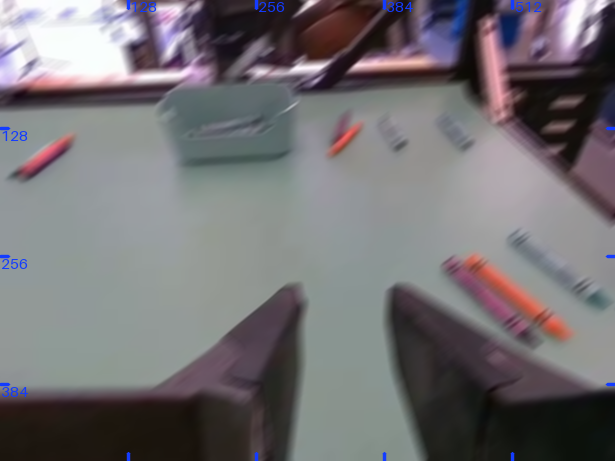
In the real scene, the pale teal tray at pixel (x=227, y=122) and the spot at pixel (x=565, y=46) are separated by 133.8 inches, point to point.
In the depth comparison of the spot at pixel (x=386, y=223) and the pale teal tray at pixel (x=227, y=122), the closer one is the spot at pixel (x=386, y=223).
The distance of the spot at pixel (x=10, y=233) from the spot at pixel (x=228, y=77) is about 13.2 inches.
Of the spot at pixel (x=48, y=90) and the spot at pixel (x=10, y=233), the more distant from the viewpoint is the spot at pixel (x=48, y=90).
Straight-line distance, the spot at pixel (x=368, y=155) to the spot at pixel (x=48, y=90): 20.1 inches.
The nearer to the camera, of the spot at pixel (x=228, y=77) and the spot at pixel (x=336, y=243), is the spot at pixel (x=336, y=243).
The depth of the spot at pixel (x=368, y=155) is 19.2 inches.
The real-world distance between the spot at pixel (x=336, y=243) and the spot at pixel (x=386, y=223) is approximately 2.2 inches.
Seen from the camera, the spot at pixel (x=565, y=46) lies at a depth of 118.6 inches.
